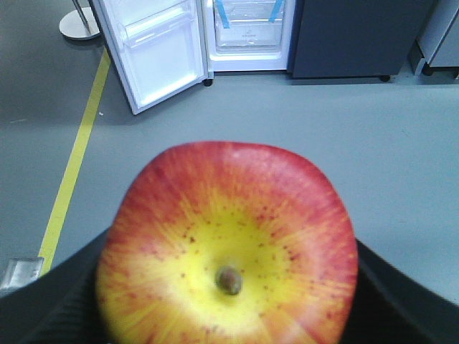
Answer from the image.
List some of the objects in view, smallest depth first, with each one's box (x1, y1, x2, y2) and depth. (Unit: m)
white open refrigerator: [90, 0, 295, 114]; 1.344 m
dark gray cabinet: [288, 0, 434, 78]; 1.431 m
light gray cabinet: [417, 0, 459, 67]; 1.473 m
round white metal base: [60, 7, 100, 40]; 1.905 m

